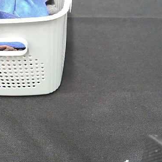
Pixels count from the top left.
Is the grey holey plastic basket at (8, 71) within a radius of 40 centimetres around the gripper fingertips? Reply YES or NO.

YES.

